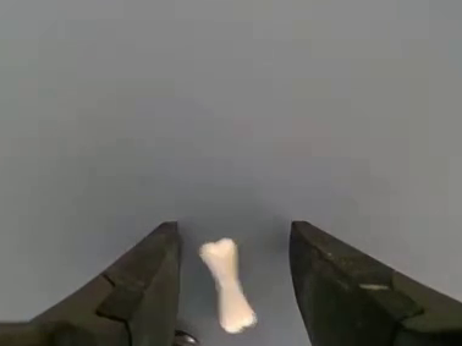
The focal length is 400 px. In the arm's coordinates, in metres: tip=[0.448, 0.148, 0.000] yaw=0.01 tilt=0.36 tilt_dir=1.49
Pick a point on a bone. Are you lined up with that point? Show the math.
Bone: at (229, 284)
Spot straight below the gripper: (232, 247)
Gap right in the image ≈ -0.001 m
Gap up in the image ≈ -0.009 m
Image right, in the arm's axes = (cos(yaw), sin(yaw)) = (cos(0.01), sin(0.01)) = (1.000, 0.010)
Image up, in the arm's axes = (-sin(yaw), cos(yaw)) = (-0.010, 1.000)
Move = gap right * image right + gap up * image up = -0.001 * (1.000, 0.010) + (-0.009) * (-0.010, 1.000) = (-0.001, -0.009) m
Goal = tip + move = (0.448, 0.148) + (-0.001, -0.009) = (0.447, 0.139) m
Distance to move = sqrt((-0.001)^2 + (-0.009)^2) = 0.009 m
Lined up (within 0.02 m)? 0.009 < 0.02, so yes
